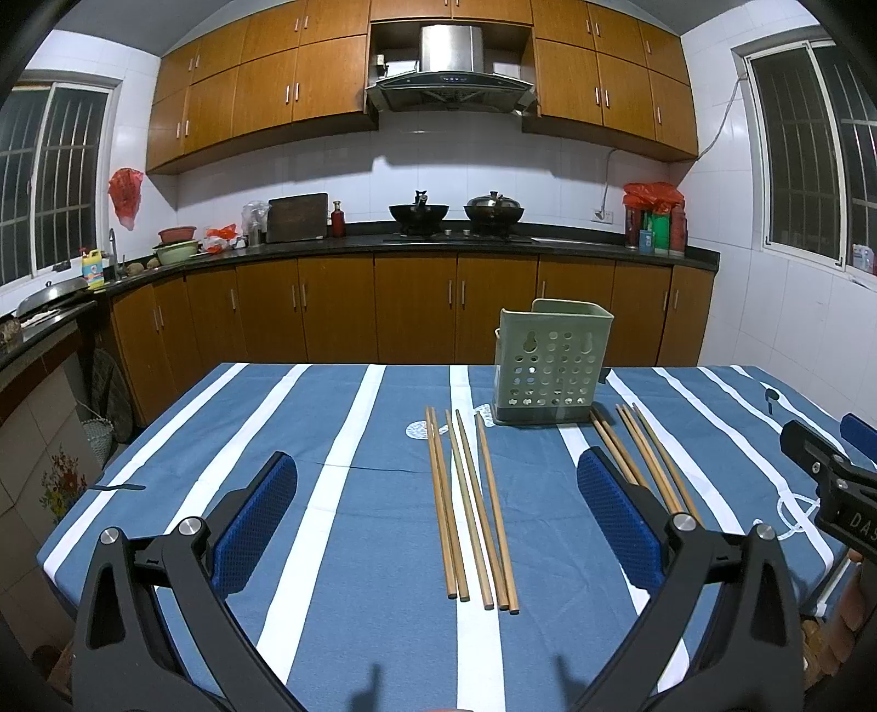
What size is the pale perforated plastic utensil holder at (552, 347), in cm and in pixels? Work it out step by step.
Actual size ≈ 15.9 cm
Opposite edges: (550, 423), (556, 299)
Size in the image = √((556 - 550)² + (423 - 299)²) = 124 px
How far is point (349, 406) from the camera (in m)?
0.45
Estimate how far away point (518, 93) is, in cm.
136.9
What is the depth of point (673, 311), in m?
1.58
